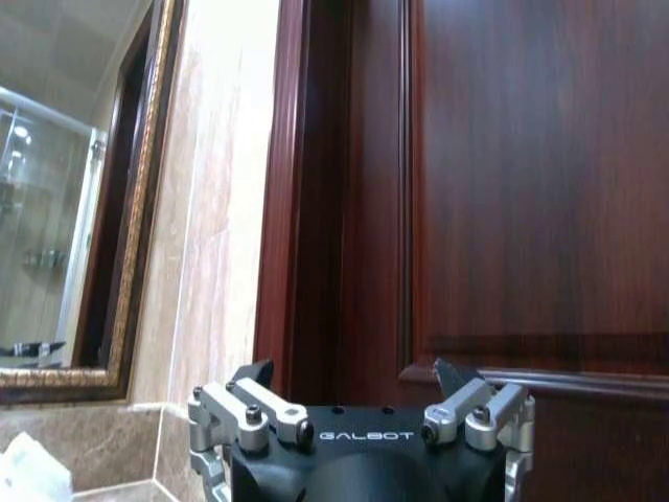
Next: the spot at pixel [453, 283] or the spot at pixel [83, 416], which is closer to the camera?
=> the spot at pixel [453, 283]
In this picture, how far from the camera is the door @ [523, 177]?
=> 15.4 inches
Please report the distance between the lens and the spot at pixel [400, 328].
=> 18.8 inches
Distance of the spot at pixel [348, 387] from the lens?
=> 20.7 inches
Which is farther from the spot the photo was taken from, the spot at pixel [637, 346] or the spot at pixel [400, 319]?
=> the spot at pixel [400, 319]
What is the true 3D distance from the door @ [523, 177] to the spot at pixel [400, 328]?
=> 8.2 inches
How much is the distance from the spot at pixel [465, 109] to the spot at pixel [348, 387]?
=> 13.6 inches
